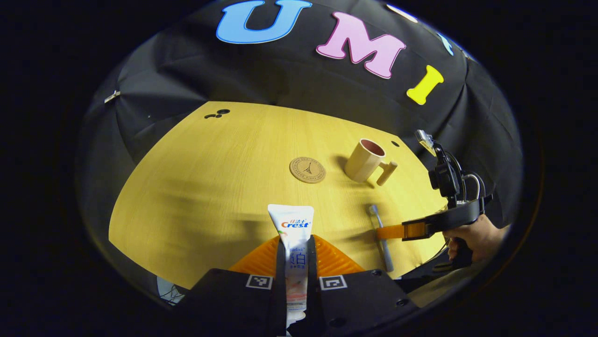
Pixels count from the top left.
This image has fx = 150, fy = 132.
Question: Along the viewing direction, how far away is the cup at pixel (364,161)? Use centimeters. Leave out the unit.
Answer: 33.6

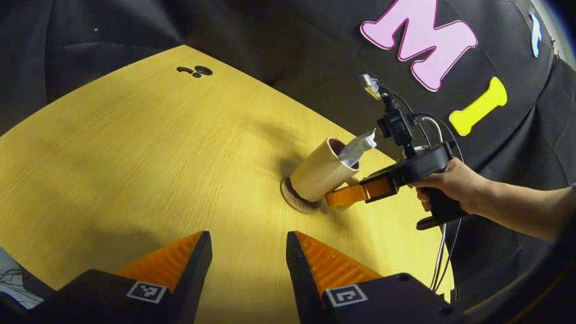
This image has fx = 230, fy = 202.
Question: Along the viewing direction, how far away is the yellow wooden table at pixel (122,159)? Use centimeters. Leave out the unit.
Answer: 23.0

